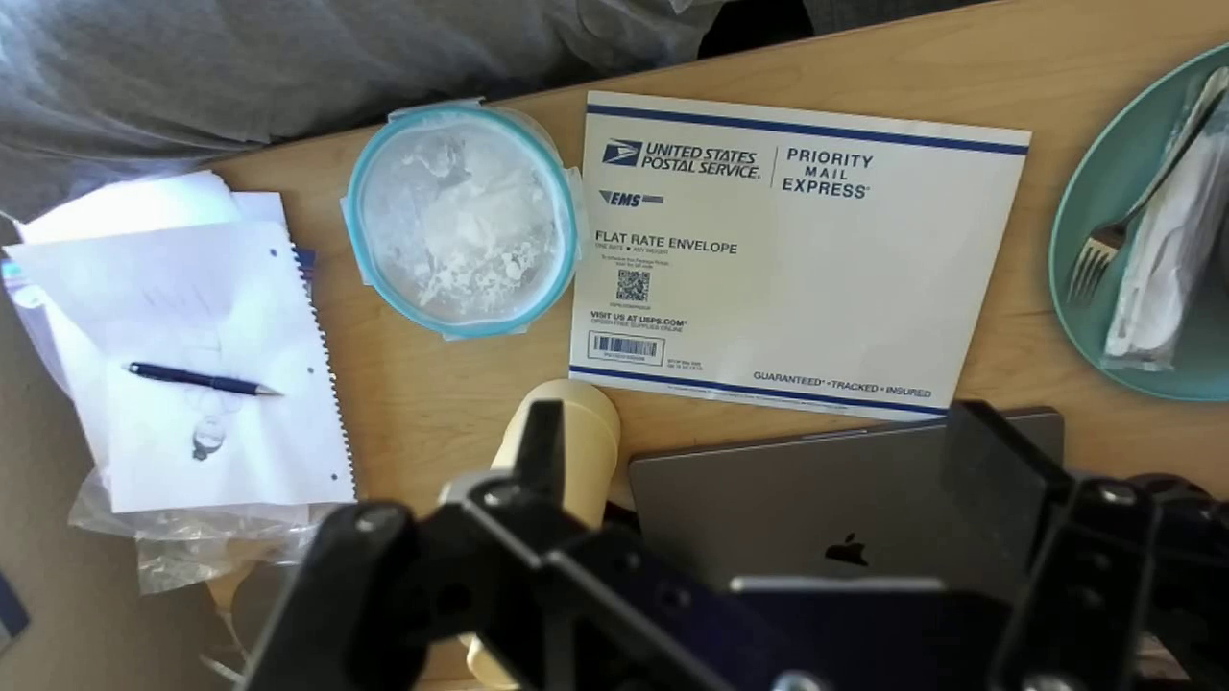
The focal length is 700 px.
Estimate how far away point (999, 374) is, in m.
0.56
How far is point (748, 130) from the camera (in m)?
0.51
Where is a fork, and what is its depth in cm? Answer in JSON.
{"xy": [1105, 250], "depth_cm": 50.5}
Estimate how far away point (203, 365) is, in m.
0.61
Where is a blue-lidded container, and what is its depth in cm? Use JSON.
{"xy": [461, 221], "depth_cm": 48.2}
